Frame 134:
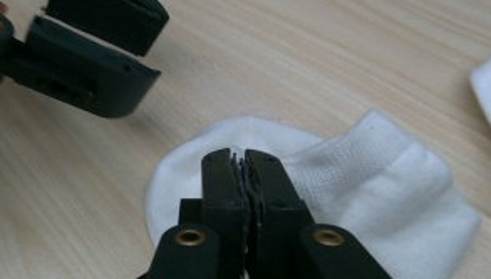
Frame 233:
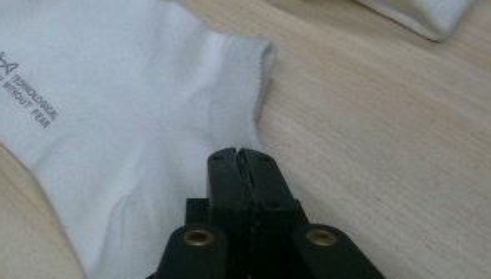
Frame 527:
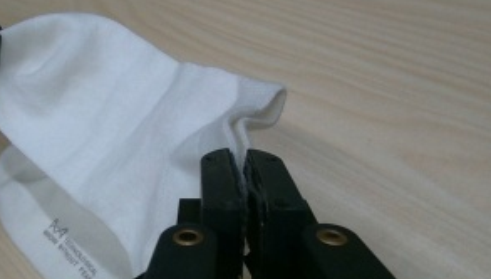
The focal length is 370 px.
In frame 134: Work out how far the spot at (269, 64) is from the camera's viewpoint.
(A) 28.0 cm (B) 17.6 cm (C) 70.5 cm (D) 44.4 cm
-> B
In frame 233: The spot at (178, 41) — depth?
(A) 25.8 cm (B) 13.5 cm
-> B
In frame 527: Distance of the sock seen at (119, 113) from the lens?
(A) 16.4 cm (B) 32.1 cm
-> A
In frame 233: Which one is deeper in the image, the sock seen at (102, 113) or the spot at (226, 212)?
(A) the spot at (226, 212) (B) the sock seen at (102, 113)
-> B
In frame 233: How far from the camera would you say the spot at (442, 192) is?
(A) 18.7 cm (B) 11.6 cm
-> B
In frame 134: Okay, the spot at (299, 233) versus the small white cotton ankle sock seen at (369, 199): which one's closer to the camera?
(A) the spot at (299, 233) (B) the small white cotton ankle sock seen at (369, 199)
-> A
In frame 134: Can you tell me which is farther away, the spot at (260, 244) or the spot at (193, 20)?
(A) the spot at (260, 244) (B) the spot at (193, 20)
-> B
